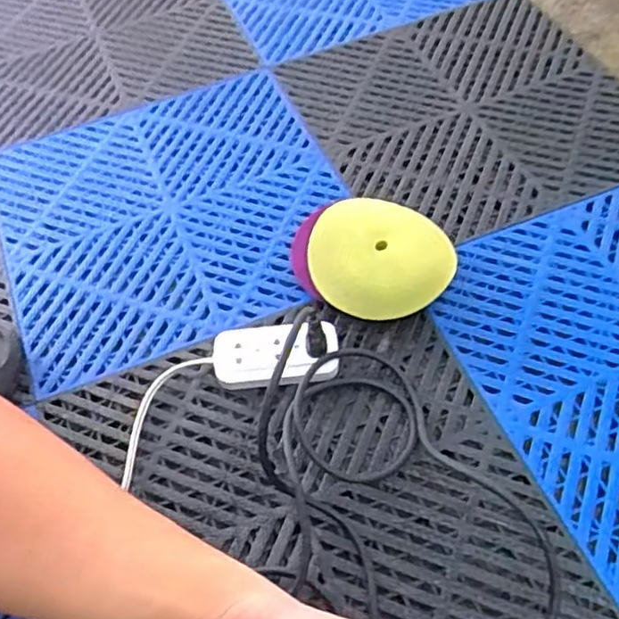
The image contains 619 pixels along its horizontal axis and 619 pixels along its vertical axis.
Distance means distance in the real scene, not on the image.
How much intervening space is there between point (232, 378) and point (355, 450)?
0.453 ft

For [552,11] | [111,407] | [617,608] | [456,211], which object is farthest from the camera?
[552,11]

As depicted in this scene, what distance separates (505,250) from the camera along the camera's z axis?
0.733 m

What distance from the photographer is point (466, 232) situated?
2.486ft

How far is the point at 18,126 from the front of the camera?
92.1cm

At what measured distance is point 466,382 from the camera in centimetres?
64.0

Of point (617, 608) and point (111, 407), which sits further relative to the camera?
point (111, 407)

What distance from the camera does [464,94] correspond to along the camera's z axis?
0.897 m

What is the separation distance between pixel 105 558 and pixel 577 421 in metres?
0.455

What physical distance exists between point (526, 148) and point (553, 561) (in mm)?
500

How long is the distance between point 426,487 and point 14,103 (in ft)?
2.565

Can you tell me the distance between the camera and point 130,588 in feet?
1.037

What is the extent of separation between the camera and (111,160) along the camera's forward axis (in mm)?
864

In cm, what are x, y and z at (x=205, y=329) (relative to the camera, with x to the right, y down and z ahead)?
(-10.9, 2.2, 68.7)

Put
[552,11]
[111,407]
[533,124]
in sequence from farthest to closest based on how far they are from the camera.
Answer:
1. [552,11]
2. [533,124]
3. [111,407]

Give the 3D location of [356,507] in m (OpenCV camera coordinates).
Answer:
(0.041, 0.175, 0.573)

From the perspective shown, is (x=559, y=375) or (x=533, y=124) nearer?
(x=559, y=375)

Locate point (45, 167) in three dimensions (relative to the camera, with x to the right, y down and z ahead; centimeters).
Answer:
(-34.3, -18.3, 86.2)

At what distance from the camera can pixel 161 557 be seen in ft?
1.079

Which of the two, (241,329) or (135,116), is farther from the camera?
(135,116)

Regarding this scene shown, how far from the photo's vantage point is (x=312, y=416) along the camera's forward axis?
632 millimetres

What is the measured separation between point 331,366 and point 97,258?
31.5 centimetres

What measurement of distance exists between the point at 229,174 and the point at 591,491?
542mm
